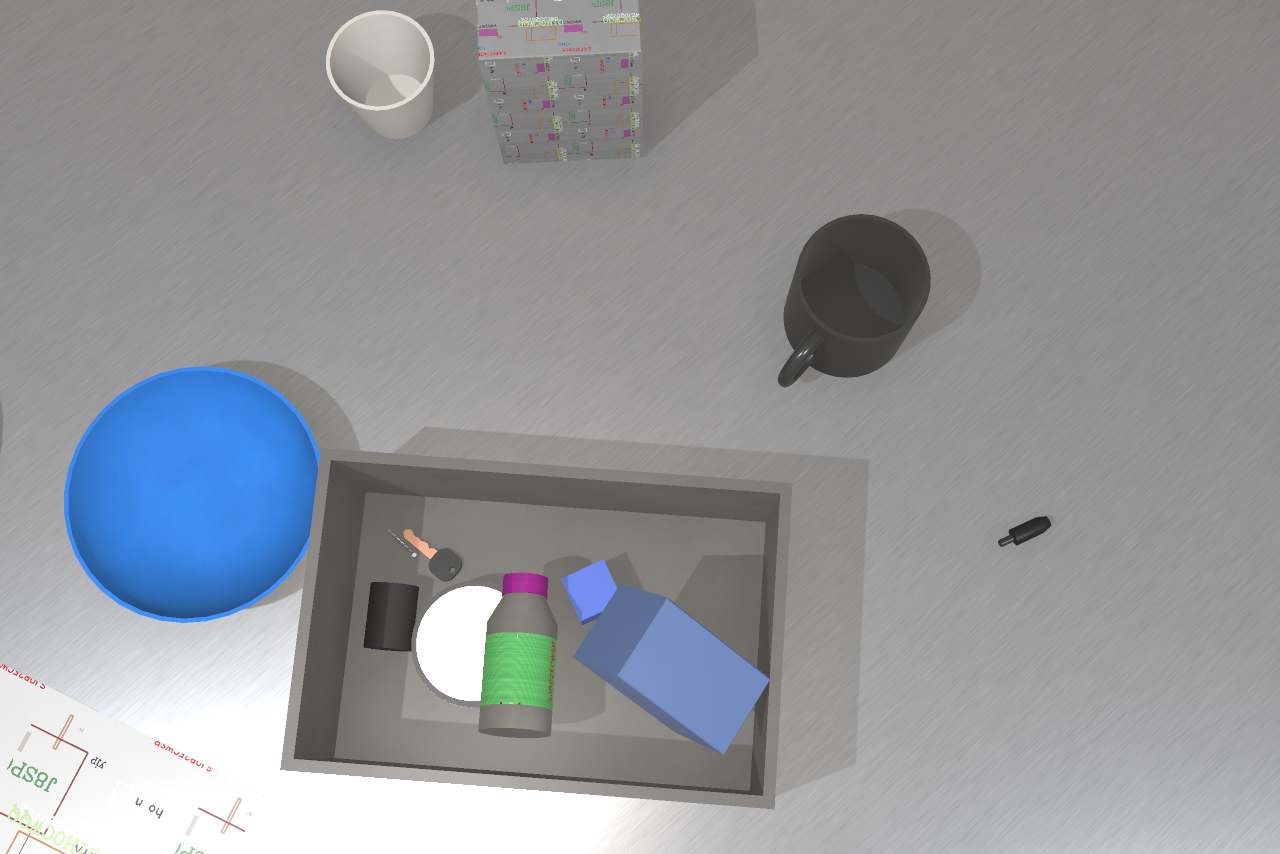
[request] the depth at the cup at pixel <384, 71>?
[reply] 1099 mm.
[request] What is the depth value of the cube at pixel <590, 590>?
[reply] 988 mm.
[request] camera to the spot at <347, 444> distance pls
[reply] 1047 mm.
[request] Estimate, in the real 3D scene, the distance from the cube at pixel <590, 590> to the bowl at pixel <192, 494>.
[reply] 296 mm.
[request] Depth of the bowl at pixel <192, 494> from the viewer?
[reply] 1036 mm.
